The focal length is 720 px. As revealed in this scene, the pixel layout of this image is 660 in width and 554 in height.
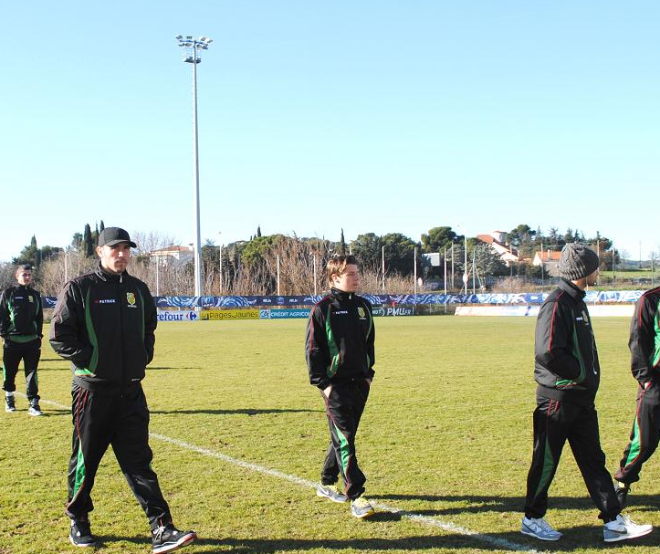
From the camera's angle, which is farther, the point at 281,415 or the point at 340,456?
the point at 281,415

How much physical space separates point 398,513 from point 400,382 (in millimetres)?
8429

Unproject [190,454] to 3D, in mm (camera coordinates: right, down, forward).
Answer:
(-1560, 1991, 8009)

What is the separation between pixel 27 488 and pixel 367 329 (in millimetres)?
3521

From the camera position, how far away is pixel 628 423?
9.68 meters

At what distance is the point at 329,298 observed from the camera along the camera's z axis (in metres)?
5.96

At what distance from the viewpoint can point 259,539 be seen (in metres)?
5.26

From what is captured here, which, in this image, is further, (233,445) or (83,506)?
(233,445)

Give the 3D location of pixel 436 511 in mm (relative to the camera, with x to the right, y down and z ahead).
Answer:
(883, 1939, 5872)

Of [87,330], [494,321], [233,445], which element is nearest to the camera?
[87,330]

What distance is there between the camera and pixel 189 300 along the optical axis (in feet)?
191

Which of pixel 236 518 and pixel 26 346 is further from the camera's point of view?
pixel 26 346

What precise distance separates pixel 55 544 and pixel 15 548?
0.27 m

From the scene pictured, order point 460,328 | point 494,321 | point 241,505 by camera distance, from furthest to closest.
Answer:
1. point 494,321
2. point 460,328
3. point 241,505

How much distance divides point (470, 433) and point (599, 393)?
4.41m

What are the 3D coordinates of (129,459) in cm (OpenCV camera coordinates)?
(-145, 132, 517)

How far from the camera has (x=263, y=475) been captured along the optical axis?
7041 millimetres

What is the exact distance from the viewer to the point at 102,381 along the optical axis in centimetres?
507

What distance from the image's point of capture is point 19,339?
11.0 meters

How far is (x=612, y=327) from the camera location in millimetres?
35744

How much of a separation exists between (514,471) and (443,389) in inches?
237

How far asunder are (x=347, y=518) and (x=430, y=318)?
48.9m

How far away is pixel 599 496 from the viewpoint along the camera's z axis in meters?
5.11
